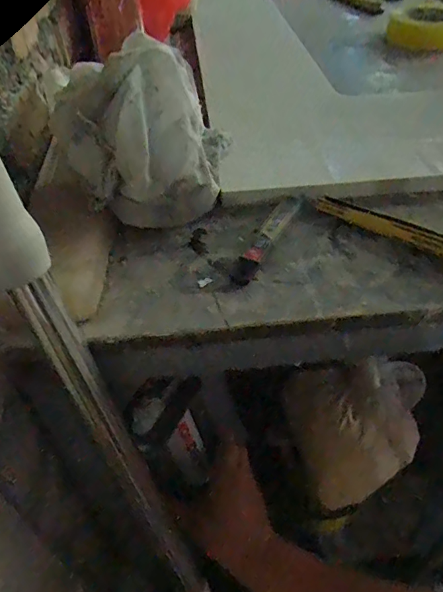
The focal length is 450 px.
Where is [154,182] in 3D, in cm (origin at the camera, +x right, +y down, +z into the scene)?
(-4.7, -7.9, 31.4)

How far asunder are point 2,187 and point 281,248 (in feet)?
0.613

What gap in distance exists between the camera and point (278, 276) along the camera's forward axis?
30.9cm

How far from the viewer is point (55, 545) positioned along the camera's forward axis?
0.372 meters

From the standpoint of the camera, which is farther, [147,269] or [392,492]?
[392,492]

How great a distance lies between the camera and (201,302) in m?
0.295

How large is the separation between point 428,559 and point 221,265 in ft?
2.178

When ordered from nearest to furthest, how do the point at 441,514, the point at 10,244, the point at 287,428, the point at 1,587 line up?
the point at 10,244 → the point at 1,587 → the point at 287,428 → the point at 441,514

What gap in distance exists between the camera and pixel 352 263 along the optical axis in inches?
12.46

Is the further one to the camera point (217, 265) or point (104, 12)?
point (104, 12)

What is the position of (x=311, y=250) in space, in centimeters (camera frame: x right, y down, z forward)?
(6.6, -3.3, 32.8)

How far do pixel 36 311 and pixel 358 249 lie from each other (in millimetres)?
220

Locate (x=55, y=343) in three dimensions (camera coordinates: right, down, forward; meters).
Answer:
(-0.093, 0.027, 0.252)

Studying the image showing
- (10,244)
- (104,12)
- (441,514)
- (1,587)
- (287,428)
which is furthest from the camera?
(441,514)

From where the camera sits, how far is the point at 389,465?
55.0 cm

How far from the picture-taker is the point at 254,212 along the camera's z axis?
1.189 ft

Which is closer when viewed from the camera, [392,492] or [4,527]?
[4,527]

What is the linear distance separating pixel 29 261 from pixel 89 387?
0.291 ft

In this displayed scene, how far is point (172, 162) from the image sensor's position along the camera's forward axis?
0.313 metres

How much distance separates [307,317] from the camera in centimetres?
28.3

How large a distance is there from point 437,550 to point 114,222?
0.705 meters

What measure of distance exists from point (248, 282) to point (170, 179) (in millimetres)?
92

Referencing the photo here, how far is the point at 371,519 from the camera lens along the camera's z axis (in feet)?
2.404
